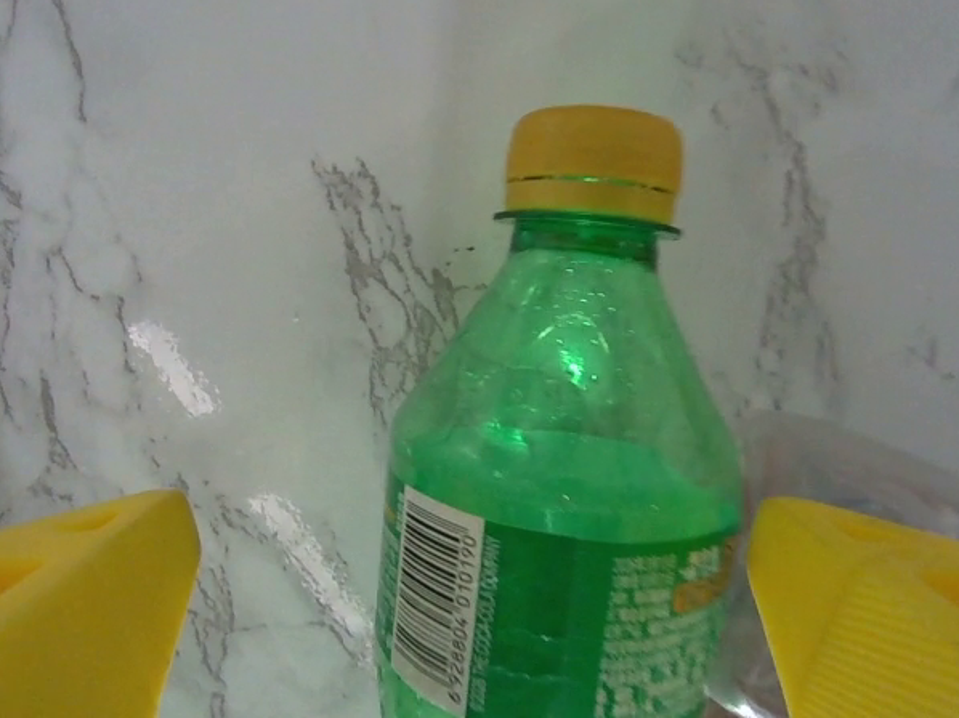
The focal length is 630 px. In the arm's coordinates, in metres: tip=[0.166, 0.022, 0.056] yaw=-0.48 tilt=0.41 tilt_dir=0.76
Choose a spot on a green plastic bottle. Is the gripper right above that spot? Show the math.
Green plastic bottle: pixel (562, 492)
Going straight down, the gripper lands at: (472, 526)
Offset right in the image ≈ 0.011 m
Offset up in the image ≈ 0.008 m
Image right, in the arm's axes = (cos(yaw), sin(yaw)) = (cos(-0.48), sin(-0.48)) = (0.887, -0.462)
Image up, in the arm's axes = (-sin(yaw), cos(yaw)) = (0.462, 0.887)
Move = offset right * image right + offset up * image up = 0.011 * (0.887, -0.462) + 0.008 * (0.462, 0.887) = (0.013, 0.002) m
New position = tip + move = (0.166, 0.022) + (0.013, 0.002) = (0.179, 0.024) m
Length of the move = sqrt(0.013^2 + 0.002^2) = 0.013 m
Lined up (within 0.02 m)? 0.013 < 0.02, so yes
